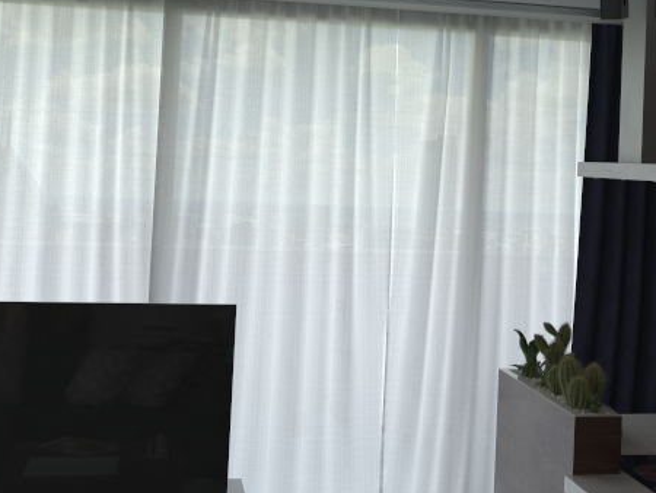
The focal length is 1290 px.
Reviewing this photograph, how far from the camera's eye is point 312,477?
20.5ft

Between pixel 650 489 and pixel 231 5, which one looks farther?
pixel 231 5

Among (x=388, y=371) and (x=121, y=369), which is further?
(x=388, y=371)

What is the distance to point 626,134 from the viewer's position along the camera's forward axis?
16.3 feet

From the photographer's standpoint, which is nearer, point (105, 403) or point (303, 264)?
point (105, 403)

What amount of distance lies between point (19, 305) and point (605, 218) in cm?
294

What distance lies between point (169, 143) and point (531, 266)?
72.3 inches

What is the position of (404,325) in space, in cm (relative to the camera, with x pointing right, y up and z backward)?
(37, -38, -628)

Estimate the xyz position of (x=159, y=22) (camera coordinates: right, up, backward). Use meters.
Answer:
(-0.78, 1.04, -6.03)

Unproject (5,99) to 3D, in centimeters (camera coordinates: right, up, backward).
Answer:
(-143, 66, -592)

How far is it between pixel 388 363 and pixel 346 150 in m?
1.03

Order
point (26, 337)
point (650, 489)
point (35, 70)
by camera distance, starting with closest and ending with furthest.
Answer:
point (650, 489), point (26, 337), point (35, 70)

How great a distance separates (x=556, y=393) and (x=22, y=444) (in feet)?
6.35

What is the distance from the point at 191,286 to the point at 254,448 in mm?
808

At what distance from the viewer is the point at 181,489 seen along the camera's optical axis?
482 cm

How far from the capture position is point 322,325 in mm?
6177

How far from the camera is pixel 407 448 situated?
6.26 meters

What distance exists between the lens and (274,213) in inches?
241

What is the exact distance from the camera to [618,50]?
6251 millimetres

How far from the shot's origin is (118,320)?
475 centimetres

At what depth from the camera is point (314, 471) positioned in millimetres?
6229

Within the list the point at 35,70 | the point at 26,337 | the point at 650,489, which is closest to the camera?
the point at 650,489

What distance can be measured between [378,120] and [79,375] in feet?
6.81
